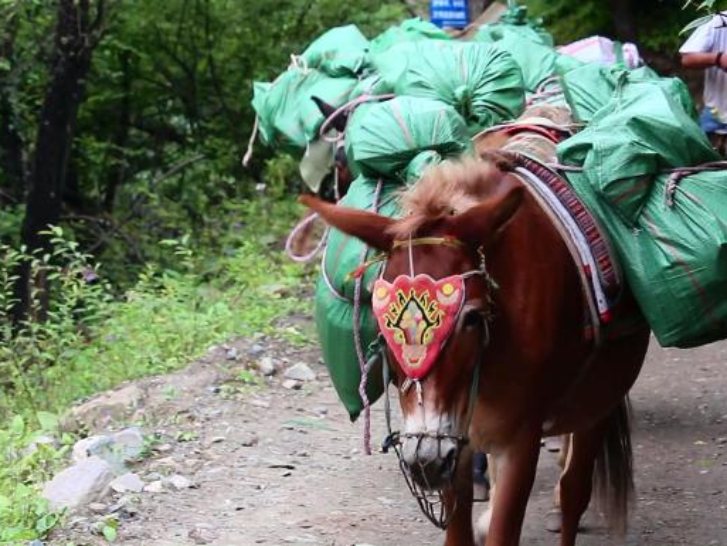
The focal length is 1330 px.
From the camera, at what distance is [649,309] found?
193 inches

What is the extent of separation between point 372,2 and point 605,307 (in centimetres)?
1266

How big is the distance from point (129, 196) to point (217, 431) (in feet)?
34.1

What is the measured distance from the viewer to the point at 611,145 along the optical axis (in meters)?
4.90

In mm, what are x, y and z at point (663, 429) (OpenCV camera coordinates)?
(1809, 939, 7966)

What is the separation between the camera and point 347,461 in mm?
7385

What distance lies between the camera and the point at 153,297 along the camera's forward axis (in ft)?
35.6

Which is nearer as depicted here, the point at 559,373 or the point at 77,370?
the point at 559,373

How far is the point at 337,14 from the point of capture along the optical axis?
1669 cm

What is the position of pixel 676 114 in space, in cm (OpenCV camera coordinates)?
(124, -63, 522)

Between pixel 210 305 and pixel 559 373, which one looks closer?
pixel 559 373

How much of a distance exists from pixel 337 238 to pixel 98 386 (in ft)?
15.1

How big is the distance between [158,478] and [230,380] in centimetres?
193

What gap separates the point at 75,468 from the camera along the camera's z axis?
6379 millimetres

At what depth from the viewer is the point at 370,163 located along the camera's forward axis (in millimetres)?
4982

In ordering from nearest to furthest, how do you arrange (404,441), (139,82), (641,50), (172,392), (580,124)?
(404,441) < (580,124) < (172,392) < (641,50) < (139,82)

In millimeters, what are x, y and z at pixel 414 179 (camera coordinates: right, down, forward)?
(185, -340, 4829)

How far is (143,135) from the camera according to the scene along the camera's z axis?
1814 cm

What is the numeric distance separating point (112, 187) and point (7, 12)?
5.59m

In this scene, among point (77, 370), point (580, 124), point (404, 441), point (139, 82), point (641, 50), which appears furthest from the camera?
point (139, 82)

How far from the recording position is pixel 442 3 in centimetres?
1178

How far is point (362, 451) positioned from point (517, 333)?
10.9 ft

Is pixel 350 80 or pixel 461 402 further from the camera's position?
pixel 350 80
